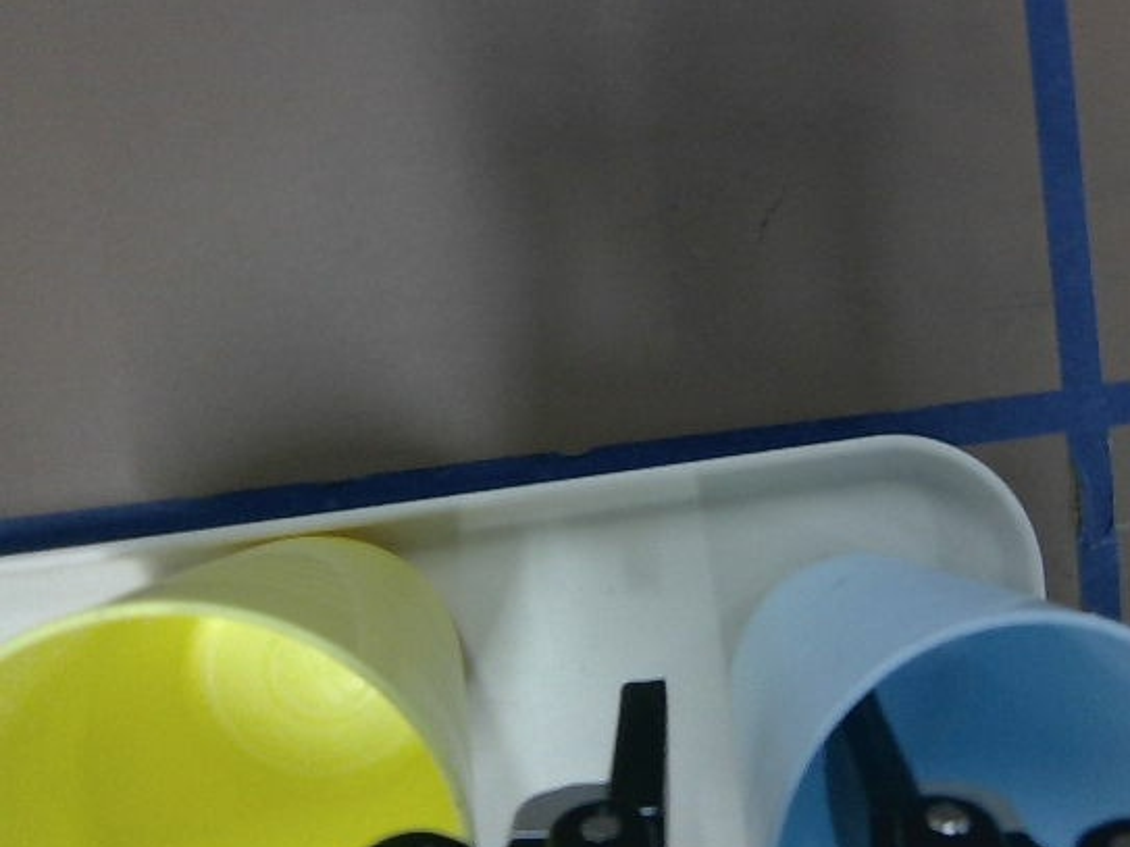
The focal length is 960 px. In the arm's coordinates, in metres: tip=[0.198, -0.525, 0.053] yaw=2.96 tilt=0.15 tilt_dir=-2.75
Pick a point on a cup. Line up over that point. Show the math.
Cup: pixel (999, 723)
Where the gripper would land: (746, 741)
Offset right in the image: about 0.058 m
Offset up in the image: about -0.011 m
Image right, in the arm's axes = (cos(yaw), sin(yaw)) = (cos(2.96), sin(2.96)) = (-0.984, 0.181)
Image up, in the arm's axes = (-sin(yaw), cos(yaw)) = (-0.181, -0.984)
Move = offset right * image right + offset up * image up = 0.058 * (-0.984, 0.181) + (-0.011) * (-0.181, -0.984) = (-0.055, 0.021) m
Goal = tip + move = (0.198, -0.525) + (-0.055, 0.021) = (0.143, -0.504) m
Distance to move = sqrt((-0.055)^2 + 0.021^2) = 0.059 m
Already lined up (within 0.02 m)? 0.059 >= 0.02, so no
